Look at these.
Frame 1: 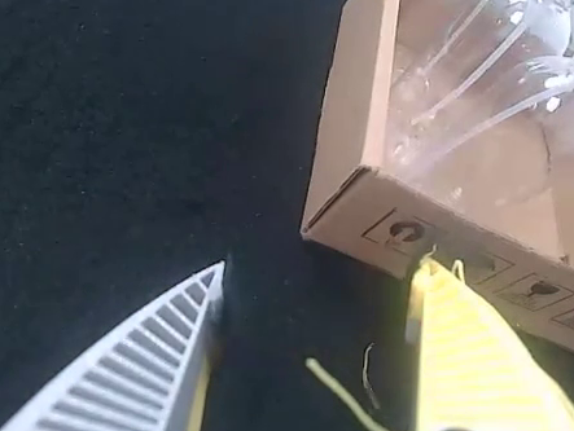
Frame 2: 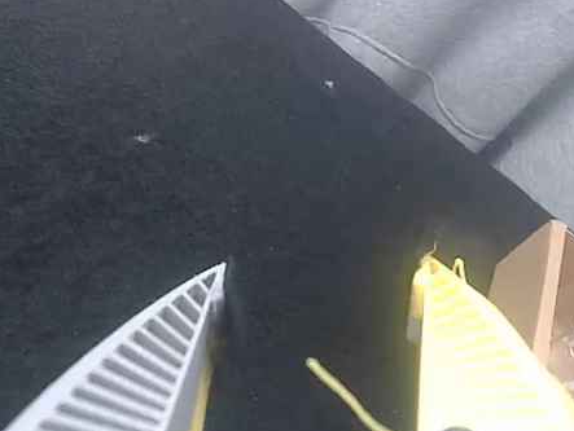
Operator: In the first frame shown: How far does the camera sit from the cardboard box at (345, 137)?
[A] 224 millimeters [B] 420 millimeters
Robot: [A] 224 millimeters
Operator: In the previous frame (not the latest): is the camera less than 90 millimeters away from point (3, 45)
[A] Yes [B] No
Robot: [B] No
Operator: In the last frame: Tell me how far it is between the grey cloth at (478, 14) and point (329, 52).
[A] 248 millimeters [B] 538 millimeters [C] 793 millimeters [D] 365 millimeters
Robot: [A] 248 millimeters
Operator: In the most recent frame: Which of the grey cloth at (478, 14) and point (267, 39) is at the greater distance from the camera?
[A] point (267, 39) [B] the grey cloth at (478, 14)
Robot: [B] the grey cloth at (478, 14)
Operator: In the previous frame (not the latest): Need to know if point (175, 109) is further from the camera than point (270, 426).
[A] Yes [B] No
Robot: [A] Yes
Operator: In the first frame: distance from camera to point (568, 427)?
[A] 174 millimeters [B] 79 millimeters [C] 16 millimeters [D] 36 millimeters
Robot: [B] 79 millimeters
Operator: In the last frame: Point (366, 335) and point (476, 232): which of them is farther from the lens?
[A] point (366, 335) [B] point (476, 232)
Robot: [B] point (476, 232)
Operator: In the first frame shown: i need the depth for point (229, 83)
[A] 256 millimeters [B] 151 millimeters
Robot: [A] 256 millimeters
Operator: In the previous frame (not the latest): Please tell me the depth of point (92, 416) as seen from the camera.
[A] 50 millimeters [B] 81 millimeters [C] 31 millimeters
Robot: [B] 81 millimeters
